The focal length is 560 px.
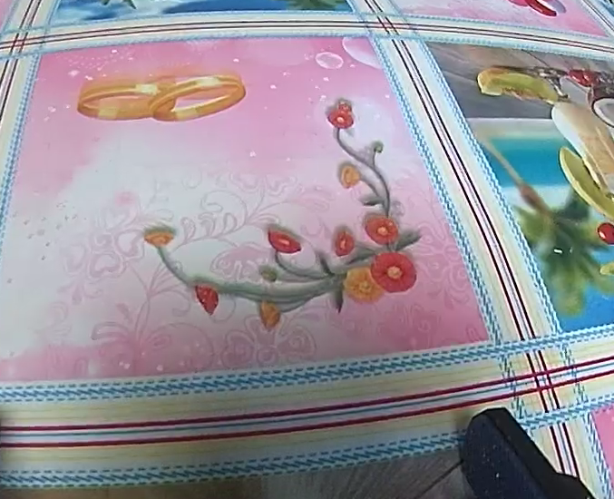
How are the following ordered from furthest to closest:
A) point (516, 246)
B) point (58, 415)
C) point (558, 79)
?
point (558, 79)
point (516, 246)
point (58, 415)

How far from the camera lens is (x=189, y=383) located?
116 millimetres

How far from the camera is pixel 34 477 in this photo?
98 mm

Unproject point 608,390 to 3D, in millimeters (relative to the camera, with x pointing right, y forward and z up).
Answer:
(80, 127, -35)

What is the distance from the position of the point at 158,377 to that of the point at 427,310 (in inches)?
2.60

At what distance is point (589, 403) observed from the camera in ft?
0.41

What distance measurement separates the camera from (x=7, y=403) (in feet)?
0.35

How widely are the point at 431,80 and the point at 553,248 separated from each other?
0.252ft

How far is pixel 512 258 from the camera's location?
0.15m

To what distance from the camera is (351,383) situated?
0.12 metres

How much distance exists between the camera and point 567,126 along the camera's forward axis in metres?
0.19

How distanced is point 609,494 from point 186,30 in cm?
20.1

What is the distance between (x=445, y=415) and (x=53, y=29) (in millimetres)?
192

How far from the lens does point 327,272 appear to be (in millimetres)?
138

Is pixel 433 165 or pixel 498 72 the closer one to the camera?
pixel 433 165

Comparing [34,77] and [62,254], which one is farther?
[34,77]

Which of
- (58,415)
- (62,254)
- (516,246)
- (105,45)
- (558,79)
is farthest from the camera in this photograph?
(558,79)

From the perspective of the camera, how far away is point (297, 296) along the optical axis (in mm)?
133

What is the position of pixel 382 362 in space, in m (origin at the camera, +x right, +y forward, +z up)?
(0.018, 0.125, -0.026)

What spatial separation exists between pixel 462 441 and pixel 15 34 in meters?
0.21

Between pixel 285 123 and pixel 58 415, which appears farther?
pixel 285 123

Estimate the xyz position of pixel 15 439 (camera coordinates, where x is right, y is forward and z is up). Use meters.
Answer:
(-0.061, 0.102, -0.041)

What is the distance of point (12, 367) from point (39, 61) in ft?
0.39
